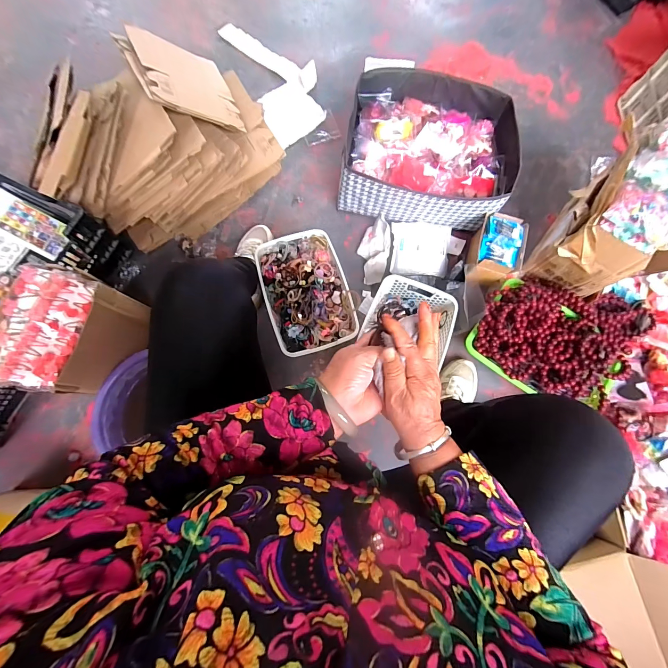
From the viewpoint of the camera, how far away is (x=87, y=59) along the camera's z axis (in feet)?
3.443

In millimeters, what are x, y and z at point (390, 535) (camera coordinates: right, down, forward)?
(43, 154, 242)

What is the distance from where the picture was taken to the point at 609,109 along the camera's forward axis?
1.042m

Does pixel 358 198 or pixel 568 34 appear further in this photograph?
pixel 568 34

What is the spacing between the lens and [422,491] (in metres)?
0.321

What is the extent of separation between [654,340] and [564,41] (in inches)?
43.01

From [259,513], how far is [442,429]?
0.204 m

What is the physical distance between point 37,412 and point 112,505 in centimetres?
84.2

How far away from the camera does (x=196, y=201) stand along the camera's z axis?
83.7cm

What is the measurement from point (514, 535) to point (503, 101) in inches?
38.96

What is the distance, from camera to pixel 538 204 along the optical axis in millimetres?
974

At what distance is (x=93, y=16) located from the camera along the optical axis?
42.73 inches

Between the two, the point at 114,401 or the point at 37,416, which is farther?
the point at 37,416

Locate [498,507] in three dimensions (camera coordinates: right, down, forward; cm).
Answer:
(15.9, 16.7, 30.5)

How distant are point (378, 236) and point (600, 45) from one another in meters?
1.137

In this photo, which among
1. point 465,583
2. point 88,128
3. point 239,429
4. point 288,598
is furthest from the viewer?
point 88,128

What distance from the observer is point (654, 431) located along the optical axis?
73.7 cm

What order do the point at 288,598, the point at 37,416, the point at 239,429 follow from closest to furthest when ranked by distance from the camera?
the point at 288,598 → the point at 239,429 → the point at 37,416

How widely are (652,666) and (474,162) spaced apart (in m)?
1.135

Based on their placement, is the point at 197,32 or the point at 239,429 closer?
the point at 239,429

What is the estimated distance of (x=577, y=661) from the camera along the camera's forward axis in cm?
23.6

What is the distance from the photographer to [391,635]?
0.176 metres

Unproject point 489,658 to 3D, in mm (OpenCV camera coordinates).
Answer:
(90, 189, 185)
